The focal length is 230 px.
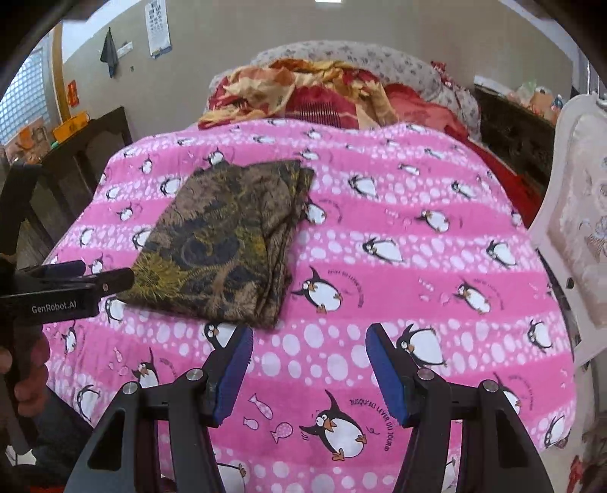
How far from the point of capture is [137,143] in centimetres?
47.4

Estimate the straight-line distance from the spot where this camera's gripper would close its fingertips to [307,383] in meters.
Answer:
0.09

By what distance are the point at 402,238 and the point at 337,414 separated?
0.24 m

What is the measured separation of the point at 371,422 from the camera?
0.16 m

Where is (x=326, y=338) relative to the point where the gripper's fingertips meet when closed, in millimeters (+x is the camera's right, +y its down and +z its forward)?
(19, 31, 83)

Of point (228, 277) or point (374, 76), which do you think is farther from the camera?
point (374, 76)

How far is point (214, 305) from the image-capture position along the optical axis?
0.720ft

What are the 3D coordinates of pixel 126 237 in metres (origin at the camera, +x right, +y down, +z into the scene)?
(-0.318, -0.052, 0.328)

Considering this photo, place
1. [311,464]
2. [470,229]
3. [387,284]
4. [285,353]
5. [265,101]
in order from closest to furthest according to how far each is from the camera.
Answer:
[311,464] → [285,353] → [387,284] → [470,229] → [265,101]

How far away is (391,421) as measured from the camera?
0.505ft

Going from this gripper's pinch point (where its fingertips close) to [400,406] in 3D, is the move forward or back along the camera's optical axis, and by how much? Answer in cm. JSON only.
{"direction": "back", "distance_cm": 6.5}

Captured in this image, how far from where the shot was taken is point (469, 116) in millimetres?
728

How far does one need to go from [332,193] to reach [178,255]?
0.24 meters

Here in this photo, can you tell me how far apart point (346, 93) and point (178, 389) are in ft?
3.18

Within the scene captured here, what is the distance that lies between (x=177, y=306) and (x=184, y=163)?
13.59 inches

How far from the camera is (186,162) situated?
0.41 meters

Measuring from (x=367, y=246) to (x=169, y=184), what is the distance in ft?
1.33

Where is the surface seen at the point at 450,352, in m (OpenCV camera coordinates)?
(0.149, 0.088, 0.195)

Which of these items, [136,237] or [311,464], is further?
[136,237]

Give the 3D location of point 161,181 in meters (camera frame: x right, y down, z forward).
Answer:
(-0.307, -0.183, 0.410)

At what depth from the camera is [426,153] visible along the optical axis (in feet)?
1.36

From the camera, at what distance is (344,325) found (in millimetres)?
218

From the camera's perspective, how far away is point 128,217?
1.189 ft

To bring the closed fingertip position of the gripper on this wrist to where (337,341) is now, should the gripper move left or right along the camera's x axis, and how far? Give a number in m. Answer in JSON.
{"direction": "right", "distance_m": 0.029}

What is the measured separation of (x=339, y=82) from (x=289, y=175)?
0.68 m

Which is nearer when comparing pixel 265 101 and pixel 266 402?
pixel 266 402

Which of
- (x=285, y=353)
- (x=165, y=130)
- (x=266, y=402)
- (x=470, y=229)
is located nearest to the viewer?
(x=266, y=402)
